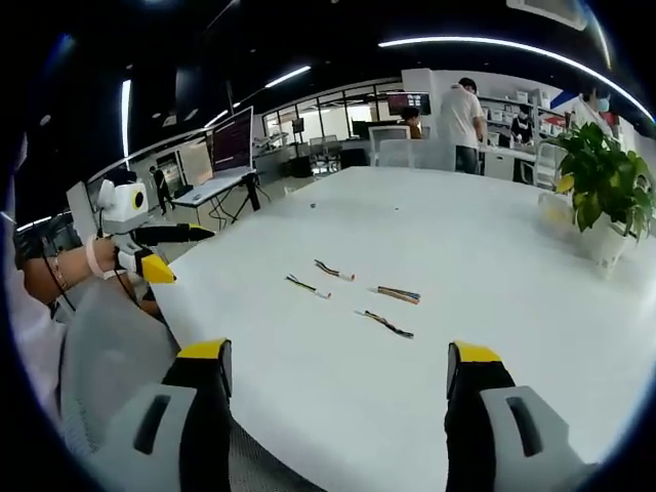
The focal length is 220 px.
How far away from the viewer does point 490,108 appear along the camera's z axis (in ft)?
11.001

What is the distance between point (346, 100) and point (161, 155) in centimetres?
525.2

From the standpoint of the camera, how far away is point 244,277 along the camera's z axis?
1.358 ft

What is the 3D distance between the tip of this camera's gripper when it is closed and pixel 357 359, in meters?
0.130

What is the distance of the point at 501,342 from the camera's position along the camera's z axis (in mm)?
198

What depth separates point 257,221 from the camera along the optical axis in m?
0.680

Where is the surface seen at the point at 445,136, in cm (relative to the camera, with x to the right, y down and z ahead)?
(130.8, -134.3, 207.1)

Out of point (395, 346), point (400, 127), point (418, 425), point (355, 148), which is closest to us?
point (418, 425)

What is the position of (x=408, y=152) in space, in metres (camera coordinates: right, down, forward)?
(0.412, -0.549, 1.078)

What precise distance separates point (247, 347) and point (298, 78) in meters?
6.515

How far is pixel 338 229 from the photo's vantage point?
53.4 centimetres

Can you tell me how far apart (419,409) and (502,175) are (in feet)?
9.999

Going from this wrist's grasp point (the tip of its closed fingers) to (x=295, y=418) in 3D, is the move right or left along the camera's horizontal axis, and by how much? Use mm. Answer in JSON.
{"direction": "left", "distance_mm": 52}

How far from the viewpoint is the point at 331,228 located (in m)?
0.550

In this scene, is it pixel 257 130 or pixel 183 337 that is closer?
pixel 183 337

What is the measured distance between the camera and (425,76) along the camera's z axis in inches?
148.30

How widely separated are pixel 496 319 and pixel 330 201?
615 mm

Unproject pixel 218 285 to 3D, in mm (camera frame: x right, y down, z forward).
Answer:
(-240, 73, 399)

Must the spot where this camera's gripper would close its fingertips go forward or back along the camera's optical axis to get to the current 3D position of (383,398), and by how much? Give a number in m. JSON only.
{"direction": "forward", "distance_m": 0.057}

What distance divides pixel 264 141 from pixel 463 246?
5.825m

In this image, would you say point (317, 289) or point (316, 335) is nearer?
point (316, 335)

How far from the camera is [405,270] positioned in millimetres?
362

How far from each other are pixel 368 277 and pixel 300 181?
432.3 centimetres

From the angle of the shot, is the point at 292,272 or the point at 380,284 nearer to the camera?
the point at 380,284

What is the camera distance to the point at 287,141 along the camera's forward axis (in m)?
5.365

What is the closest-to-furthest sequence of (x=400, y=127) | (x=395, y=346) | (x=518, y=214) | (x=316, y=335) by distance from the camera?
1. (x=395, y=346)
2. (x=316, y=335)
3. (x=518, y=214)
4. (x=400, y=127)

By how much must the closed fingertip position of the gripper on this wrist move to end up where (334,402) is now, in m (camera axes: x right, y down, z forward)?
(-0.011, 0.106, 0.061)
